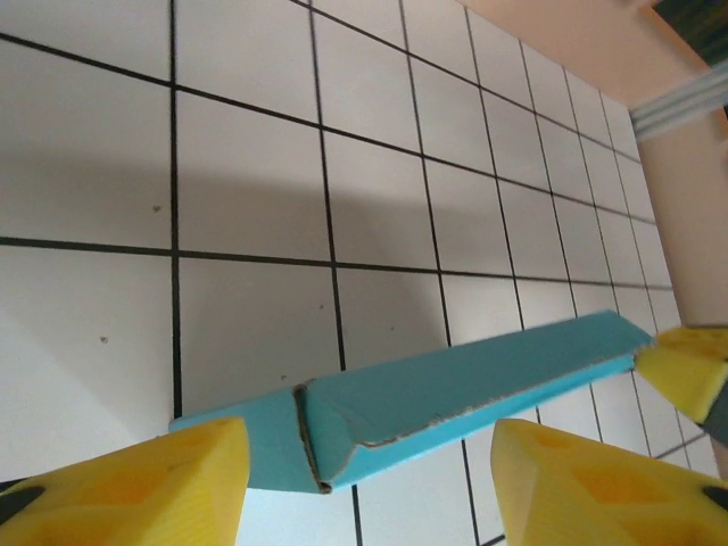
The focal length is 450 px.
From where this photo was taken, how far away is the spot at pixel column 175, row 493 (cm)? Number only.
6.2
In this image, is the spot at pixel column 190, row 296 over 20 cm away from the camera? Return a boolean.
true
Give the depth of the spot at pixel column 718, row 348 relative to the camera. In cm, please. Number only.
22.0
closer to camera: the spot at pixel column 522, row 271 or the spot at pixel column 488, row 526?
spot at pixel column 488, row 526
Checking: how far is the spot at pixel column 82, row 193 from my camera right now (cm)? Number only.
21.6
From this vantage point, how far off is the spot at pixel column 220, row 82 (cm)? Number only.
27.6
